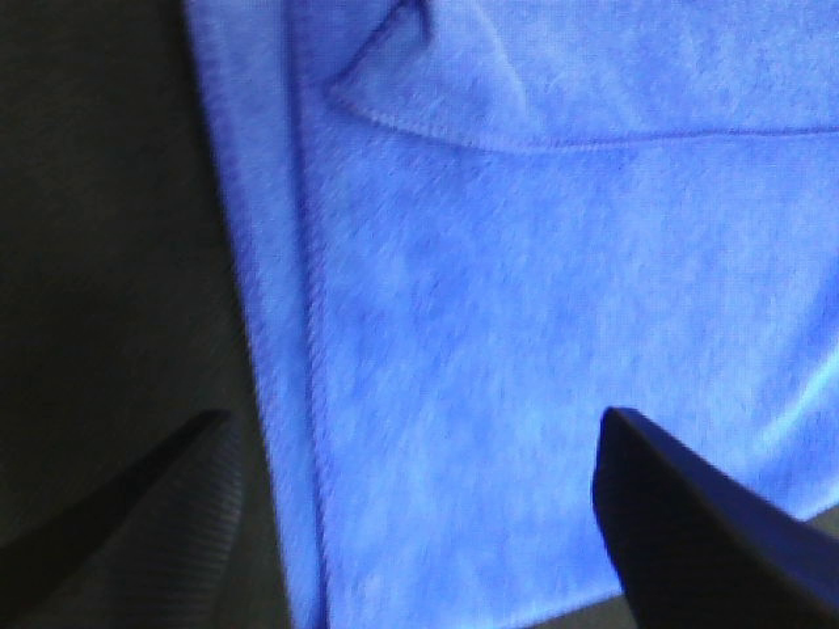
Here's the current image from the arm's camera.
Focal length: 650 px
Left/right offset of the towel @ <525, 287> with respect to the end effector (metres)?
right by 0.036 m
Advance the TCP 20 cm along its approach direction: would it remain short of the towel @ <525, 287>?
nope
